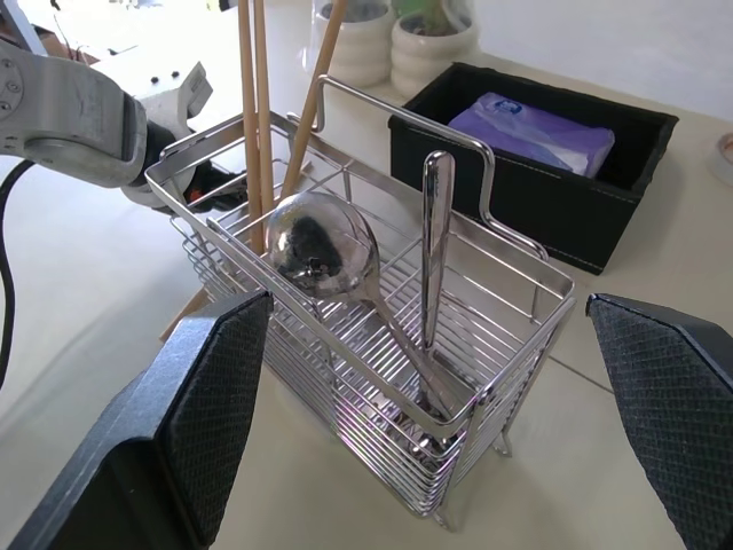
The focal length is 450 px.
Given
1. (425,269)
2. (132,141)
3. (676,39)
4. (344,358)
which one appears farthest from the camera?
(676,39)

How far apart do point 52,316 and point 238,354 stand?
34.4cm

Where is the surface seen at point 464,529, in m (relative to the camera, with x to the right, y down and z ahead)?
(0.055, 0.138, 0.242)

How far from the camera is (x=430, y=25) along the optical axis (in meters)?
0.514

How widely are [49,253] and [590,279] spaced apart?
45.6 cm

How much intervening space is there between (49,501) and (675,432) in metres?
0.089

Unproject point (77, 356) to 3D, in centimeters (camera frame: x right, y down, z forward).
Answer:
(-20.5, 5.9, 32.2)

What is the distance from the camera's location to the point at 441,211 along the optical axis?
0.663 feet

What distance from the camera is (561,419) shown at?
27.9 centimetres

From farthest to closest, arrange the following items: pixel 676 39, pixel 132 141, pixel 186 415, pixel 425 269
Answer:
pixel 676 39 > pixel 132 141 > pixel 425 269 > pixel 186 415

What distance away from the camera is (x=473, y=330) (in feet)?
1.065

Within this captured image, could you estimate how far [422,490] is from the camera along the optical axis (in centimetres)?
20.4

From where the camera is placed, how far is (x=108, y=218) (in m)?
0.423

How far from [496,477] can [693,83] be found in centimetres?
67.1

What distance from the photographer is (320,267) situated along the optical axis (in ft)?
0.587

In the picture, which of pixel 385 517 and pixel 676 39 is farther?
pixel 676 39

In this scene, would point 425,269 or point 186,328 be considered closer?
point 186,328

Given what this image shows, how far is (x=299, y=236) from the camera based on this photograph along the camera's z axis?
0.177 metres

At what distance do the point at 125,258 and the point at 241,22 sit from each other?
235mm

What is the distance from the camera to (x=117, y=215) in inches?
16.74

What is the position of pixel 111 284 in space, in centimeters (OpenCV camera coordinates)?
(-20.5, 0.9, 36.8)

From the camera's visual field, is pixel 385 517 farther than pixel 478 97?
No

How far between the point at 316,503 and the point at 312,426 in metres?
0.045
